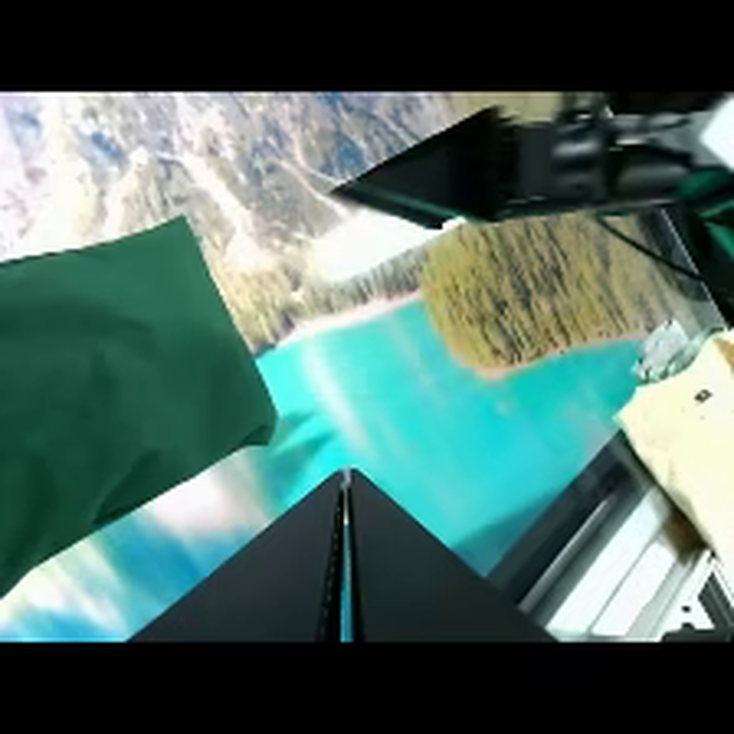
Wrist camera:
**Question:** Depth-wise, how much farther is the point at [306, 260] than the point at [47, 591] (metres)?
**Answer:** 0.216 m behind.

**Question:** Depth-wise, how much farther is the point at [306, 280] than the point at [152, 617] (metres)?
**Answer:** 0.175 m behind.

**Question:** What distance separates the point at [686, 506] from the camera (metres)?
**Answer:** About 0.901 m.

